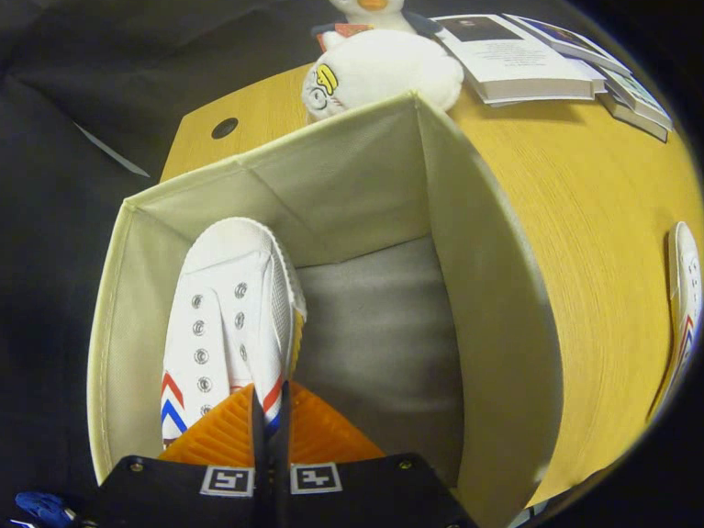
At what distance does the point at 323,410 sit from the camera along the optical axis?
0.108m

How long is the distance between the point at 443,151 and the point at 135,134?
2.778 ft

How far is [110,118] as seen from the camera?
20.16 inches

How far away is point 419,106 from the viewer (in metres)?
0.123

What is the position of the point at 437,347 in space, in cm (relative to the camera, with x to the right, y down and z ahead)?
(7.3, 7.5, 23.2)

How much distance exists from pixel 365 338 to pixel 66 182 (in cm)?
81.0

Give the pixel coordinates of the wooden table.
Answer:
(600,203)

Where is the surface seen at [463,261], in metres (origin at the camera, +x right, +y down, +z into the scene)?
(0.065, -0.002, 0.166)

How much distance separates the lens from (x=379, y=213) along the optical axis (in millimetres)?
213

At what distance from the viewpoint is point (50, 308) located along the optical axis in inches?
17.18

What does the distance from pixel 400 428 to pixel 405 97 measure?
25.6cm

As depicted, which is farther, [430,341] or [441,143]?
[430,341]

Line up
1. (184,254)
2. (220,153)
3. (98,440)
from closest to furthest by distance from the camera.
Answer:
(98,440)
(184,254)
(220,153)

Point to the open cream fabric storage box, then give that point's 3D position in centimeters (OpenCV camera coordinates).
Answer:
[491, 295], at (6.4, 1.5, 12.5)

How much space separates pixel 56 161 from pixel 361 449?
0.886 metres

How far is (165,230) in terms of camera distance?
0.188 m

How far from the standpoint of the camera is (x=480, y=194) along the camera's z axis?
0.107 meters

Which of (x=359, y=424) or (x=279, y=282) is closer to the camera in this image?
(x=279, y=282)

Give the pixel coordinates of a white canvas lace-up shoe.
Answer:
(224,322)

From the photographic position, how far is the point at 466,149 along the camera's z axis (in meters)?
0.102
